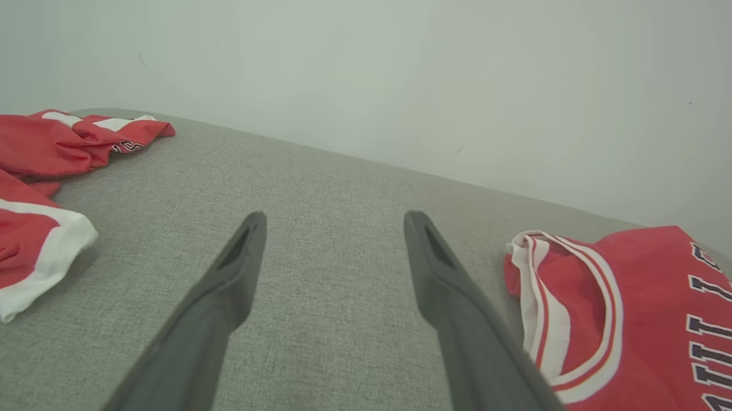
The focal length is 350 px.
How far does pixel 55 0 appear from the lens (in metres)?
0.492

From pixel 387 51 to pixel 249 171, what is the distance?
0.358m

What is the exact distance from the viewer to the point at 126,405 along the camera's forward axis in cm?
4.9

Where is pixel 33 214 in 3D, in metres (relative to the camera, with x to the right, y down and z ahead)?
(-0.199, 0.005, 0.179)

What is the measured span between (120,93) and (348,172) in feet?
1.565

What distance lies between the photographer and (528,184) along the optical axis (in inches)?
28.36

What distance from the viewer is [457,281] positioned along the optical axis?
80mm

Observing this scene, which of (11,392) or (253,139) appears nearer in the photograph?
(11,392)

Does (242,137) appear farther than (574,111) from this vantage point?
No

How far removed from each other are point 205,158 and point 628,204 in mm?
832

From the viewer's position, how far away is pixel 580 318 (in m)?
0.247

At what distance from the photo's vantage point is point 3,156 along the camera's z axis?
21.4 cm

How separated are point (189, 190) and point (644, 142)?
2.653ft

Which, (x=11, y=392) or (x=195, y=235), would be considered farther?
(x=195, y=235)

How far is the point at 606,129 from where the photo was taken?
2.221ft

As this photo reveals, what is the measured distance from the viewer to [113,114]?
42.5cm

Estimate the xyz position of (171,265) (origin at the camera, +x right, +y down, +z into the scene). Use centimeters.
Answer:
(-13.2, 4.1, 21.8)

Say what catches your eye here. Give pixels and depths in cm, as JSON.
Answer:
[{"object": "jersey", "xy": [650, 325], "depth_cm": 25.6}]
